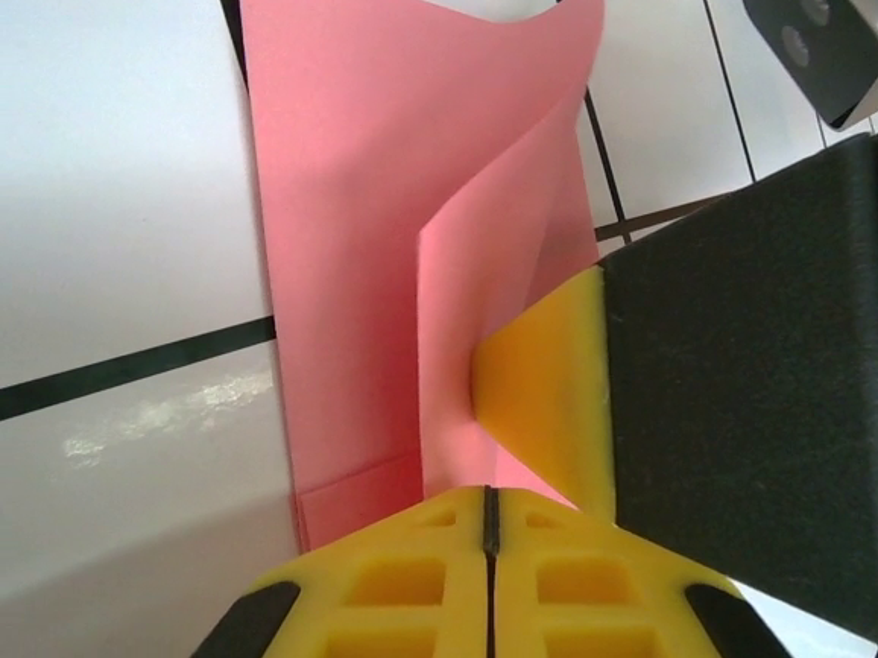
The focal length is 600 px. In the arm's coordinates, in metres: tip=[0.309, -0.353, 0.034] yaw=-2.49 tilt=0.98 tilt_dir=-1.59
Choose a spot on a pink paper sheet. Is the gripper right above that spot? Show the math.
Pink paper sheet: pixel (410, 119)
Going straight down, the gripper lands at: (492, 517)
Offset right in the picture ≈ -0.002 m
Offset up in the picture ≈ 0.078 m
Picture right, in the arm's axes = (cos(yaw), sin(yaw)) = (cos(-2.49), sin(-2.49)) = (-0.795, -0.606)
Picture up, in the arm's axes = (-sin(yaw), cos(yaw)) = (0.606, -0.795)
Move = offset right × picture right + offset up × picture up = -0.002 × (-0.795, -0.606) + 0.078 × (0.606, -0.795) = (0.049, -0.061) m
New position = tip + move = (0.309, -0.353) + (0.049, -0.061) = (0.358, -0.414) m
Length of the move = √(0.049² + (-0.061)²) = 0.078 m
Lined up (within 0.02 m)? 0.078 ≥ 0.02, so no
